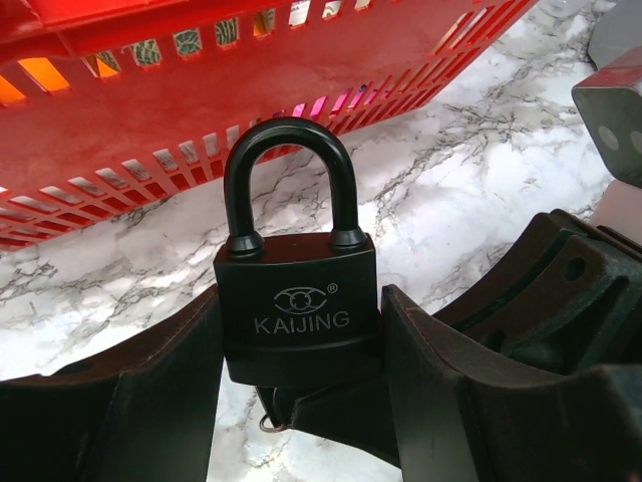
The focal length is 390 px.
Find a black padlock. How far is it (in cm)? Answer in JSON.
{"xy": [302, 321], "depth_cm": 12.9}
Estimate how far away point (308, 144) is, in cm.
12.4
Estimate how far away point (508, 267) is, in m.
0.15
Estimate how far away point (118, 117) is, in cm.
17.5
